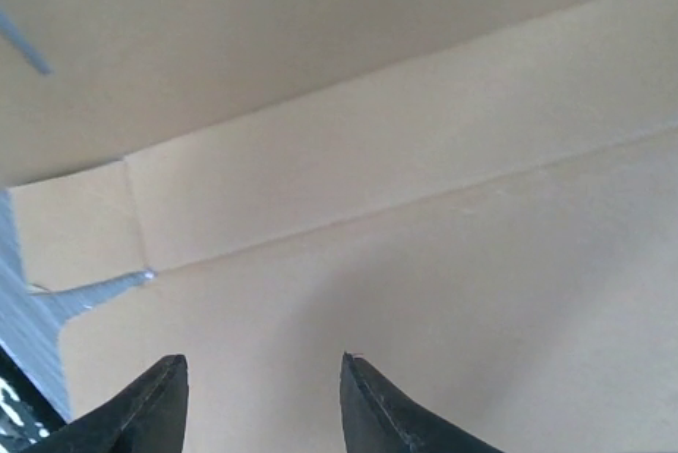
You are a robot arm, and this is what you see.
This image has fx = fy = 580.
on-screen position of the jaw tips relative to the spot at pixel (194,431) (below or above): above
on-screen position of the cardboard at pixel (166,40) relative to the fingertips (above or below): above
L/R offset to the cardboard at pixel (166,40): left 4cm
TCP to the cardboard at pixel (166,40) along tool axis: 13cm
